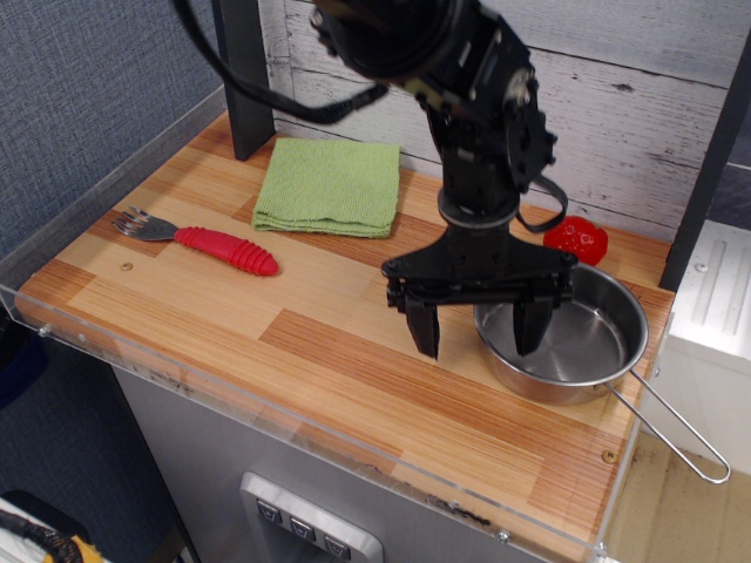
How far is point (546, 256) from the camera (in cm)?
37.8
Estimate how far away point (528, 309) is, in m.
0.38
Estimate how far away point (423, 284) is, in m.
0.39
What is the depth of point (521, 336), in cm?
41.1
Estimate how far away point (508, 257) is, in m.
0.38
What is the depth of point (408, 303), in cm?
38.5
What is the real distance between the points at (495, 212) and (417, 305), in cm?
7.5
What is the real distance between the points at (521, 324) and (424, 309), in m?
0.06
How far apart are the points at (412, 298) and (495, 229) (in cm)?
7.0
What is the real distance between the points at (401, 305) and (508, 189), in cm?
9.9
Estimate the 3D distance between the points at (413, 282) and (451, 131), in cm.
8.9
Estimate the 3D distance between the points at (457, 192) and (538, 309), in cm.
8.7
